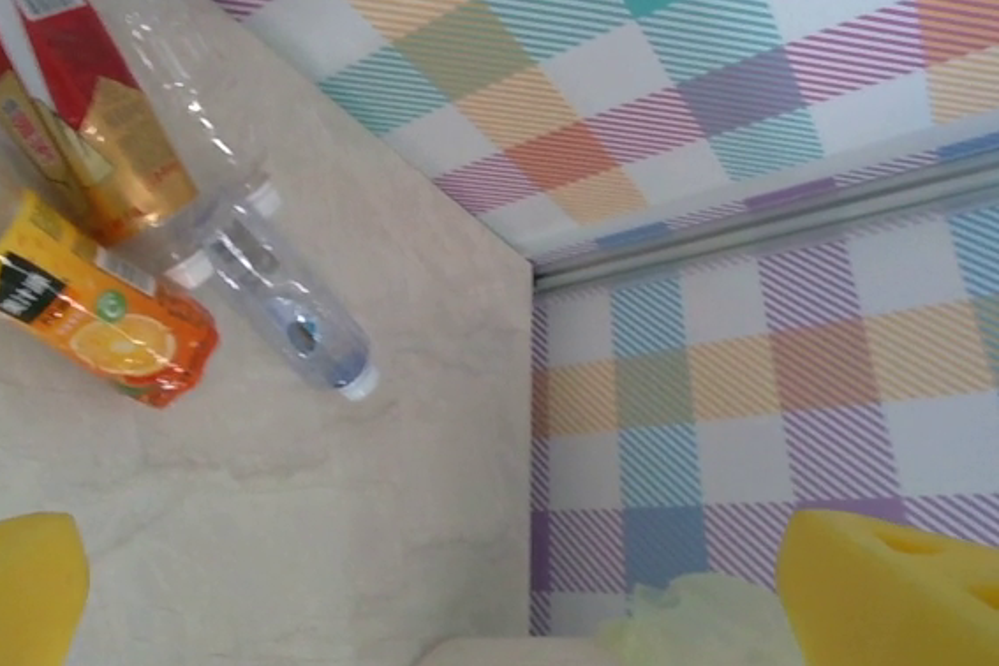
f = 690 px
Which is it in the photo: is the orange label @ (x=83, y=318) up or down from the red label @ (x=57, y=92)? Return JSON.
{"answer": "down"}
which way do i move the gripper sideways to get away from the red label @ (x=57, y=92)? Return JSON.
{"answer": "right"}
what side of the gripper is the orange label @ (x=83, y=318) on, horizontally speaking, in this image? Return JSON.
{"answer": "left"}
